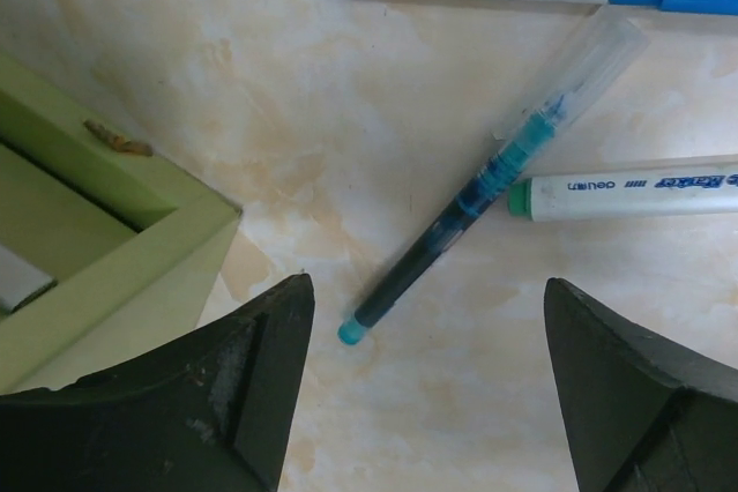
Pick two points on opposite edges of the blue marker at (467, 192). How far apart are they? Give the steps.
Physical size ≈ 14.1 cm
Edges: (338, 333), (626, 21)
Apparent size = √((626 - 338)² + (333 - 21)²) = 425 px
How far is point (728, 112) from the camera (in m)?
0.13
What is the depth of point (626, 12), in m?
0.12
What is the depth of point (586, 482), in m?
0.11
